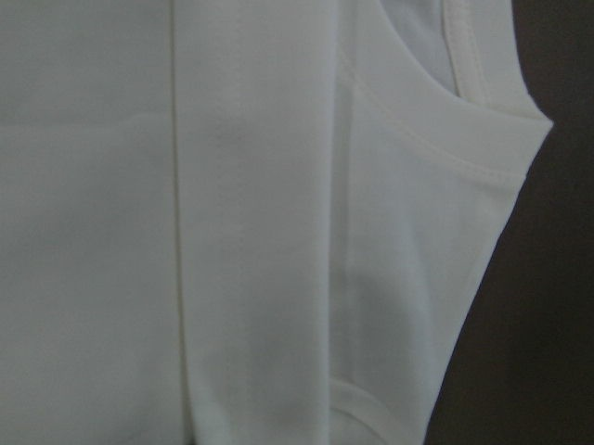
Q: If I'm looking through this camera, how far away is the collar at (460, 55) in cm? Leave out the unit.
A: 16
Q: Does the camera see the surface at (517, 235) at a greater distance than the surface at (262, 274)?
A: yes
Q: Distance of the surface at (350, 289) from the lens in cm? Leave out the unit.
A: 15
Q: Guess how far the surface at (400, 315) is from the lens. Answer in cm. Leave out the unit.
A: 16
